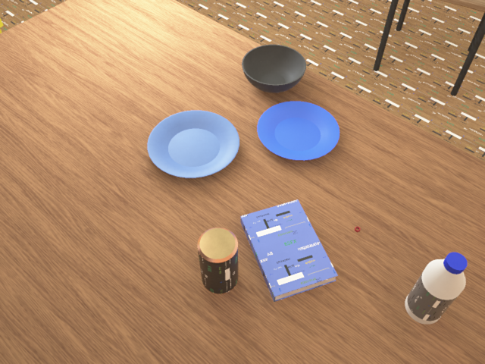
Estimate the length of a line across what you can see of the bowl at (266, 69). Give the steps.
Physical span ≈ 15.5 cm
Opposite edges: (242, 69), (305, 69)
Apparent span = 305 - 242 = 63 px
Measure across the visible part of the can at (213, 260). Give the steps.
Physical span ≈ 6.2 cm
Opposite edges: (199, 260), (237, 260)
Apparent span = 237 - 199 = 38 px
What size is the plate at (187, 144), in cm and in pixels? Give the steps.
Physical span ≈ 20.0 cm
Opposite edges: (147, 149), (238, 138)
Apparent span = √((238 - 147)² + (149 - 138)²) = 92 px
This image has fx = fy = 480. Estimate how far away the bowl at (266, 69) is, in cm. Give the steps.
Distance = focal length × physical span / apparent span = 480 × 15.5 / 63 = 118.1 cm
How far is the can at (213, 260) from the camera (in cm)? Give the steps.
Distance = focal length × physical span / apparent span = 480 × 6.2 / 38 = 78.3 cm
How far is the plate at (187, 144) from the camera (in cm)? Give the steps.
Distance = focal length × physical span / apparent span = 480 × 20.0 / 92 = 104.3 cm
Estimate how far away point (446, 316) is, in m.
0.822
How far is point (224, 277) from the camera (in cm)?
79.7
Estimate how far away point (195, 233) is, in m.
0.923
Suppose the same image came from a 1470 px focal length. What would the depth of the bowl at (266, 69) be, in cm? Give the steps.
Distance = focal length × physical span / apparent span = 1470 × 15.5 / 63 = 361.7 cm
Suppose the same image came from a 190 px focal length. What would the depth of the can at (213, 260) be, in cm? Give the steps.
Distance = focal length × physical span / apparent span = 190 × 6.2 / 38 = 31.0 cm
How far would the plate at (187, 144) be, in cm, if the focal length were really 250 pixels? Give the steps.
Distance = focal length × physical span / apparent span = 250 × 20.0 / 92 = 54.3 cm
